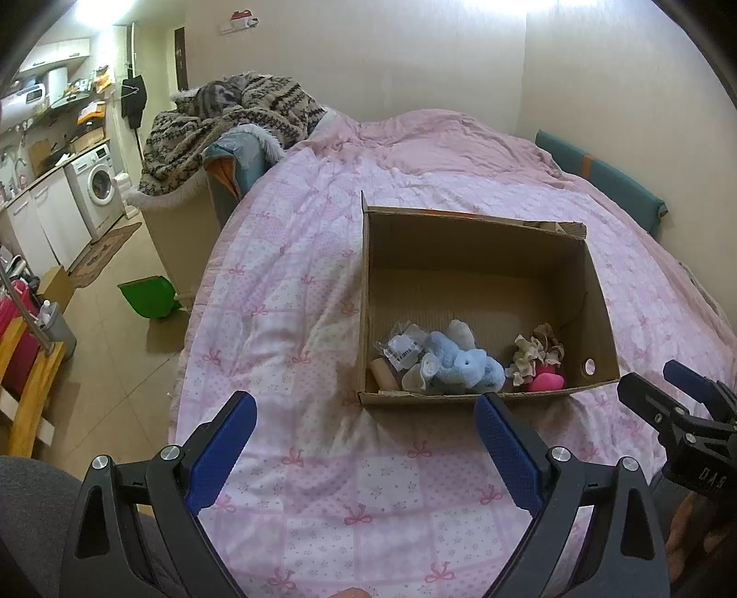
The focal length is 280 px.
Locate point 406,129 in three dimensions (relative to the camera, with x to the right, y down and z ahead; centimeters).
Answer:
(21.2, -94.6, 123.5)

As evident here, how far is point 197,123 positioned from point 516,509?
43.64 inches

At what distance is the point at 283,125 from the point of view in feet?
2.030

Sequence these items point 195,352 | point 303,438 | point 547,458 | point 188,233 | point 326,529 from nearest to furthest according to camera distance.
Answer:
point 547,458 < point 326,529 < point 303,438 < point 195,352 < point 188,233

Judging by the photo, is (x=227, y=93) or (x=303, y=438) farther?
(x=227, y=93)

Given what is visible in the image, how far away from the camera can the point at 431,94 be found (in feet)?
4.273

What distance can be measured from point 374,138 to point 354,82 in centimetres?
45.3

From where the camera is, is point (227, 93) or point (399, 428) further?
point (227, 93)

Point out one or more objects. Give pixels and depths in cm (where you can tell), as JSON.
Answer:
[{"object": "small clear plastic bag", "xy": [403, 347]}, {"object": "pink bedspread", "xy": [322, 285], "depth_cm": 41.2}, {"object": "open cardboard box", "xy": [474, 239], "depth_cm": 30.5}, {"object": "tiled floor", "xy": [115, 340]}, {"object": "light blue plush toy", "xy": [460, 363], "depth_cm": 24.4}]

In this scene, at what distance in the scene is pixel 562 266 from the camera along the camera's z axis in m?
0.326

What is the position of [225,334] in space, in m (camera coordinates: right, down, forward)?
(-0.182, 0.028, 0.338)

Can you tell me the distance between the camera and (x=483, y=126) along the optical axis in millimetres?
1202

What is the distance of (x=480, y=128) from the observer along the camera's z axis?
1.180 meters

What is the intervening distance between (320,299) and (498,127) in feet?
6.133

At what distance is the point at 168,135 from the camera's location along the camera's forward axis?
600 millimetres

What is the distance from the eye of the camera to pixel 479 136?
115.8 centimetres

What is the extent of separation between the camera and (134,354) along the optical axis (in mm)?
881

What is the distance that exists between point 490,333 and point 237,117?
70.3 centimetres
